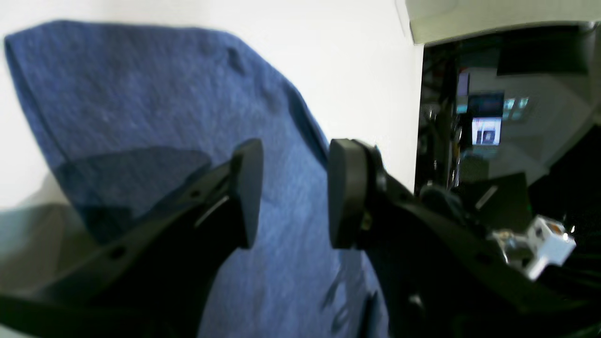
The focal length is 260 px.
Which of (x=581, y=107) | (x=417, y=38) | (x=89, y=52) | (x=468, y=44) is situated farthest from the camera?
(x=581, y=107)

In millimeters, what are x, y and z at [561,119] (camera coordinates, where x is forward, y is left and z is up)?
(3544, -3619, 749)

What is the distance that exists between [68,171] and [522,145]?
5071 mm

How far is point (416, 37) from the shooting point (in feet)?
2.352

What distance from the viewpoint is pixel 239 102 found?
174 millimetres

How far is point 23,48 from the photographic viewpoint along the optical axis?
0.293 ft

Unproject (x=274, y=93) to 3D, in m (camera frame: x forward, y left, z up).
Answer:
(0.199, 0.024, 0.061)

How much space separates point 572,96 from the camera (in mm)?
3390

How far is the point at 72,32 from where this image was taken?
0.328 ft

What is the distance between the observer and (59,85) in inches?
3.84

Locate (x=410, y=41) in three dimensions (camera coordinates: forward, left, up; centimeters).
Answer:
(67.5, -27.9, 34.8)

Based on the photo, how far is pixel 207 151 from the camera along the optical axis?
15.5 centimetres

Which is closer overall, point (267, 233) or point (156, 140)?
point (156, 140)

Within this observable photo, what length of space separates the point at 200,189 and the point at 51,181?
65mm

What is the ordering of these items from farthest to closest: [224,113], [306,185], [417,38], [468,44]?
1. [468,44]
2. [417,38]
3. [306,185]
4. [224,113]

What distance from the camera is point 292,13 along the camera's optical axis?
0.232 meters

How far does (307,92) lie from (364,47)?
0.195 m

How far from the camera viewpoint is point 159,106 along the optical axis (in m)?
0.130

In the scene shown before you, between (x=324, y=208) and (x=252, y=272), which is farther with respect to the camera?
(x=324, y=208)

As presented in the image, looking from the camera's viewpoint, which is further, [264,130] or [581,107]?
[581,107]

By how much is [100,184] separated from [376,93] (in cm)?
41.9

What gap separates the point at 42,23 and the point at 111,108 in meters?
0.036

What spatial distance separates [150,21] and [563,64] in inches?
62.96
